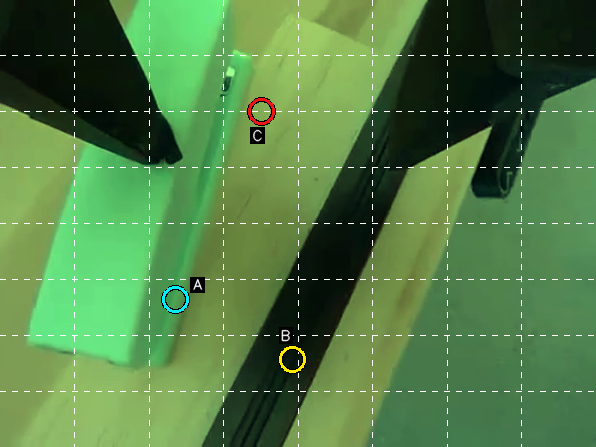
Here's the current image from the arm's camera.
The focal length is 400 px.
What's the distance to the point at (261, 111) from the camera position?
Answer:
149 millimeters
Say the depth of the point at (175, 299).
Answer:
124 millimeters
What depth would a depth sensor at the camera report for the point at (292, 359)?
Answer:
121 millimeters
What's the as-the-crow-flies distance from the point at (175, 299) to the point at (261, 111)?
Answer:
74 millimeters
